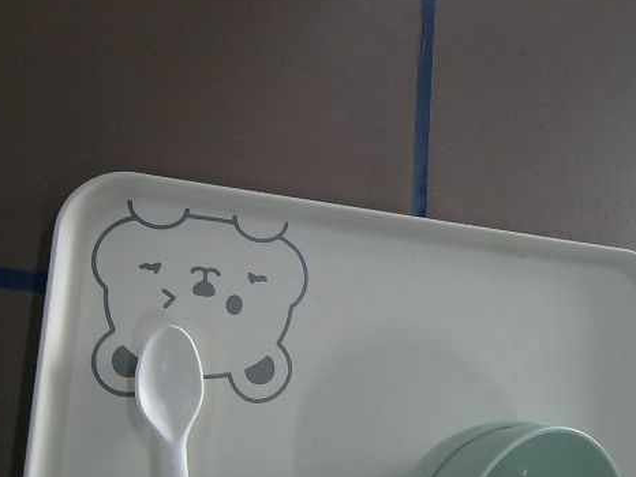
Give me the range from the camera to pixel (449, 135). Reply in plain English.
The distance between the lens and pixel (449, 135) is 410 mm.
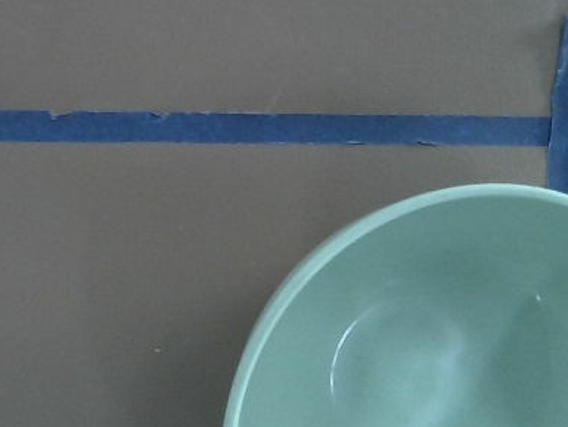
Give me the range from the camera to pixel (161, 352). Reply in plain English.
The distance between the lens and pixel (161, 352) is 216 mm.
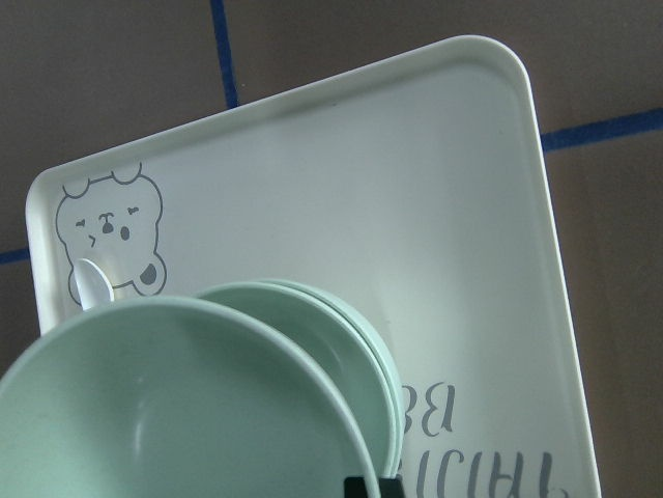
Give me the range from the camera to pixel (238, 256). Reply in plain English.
The distance between the lens and pixel (238, 256) is 315 mm.
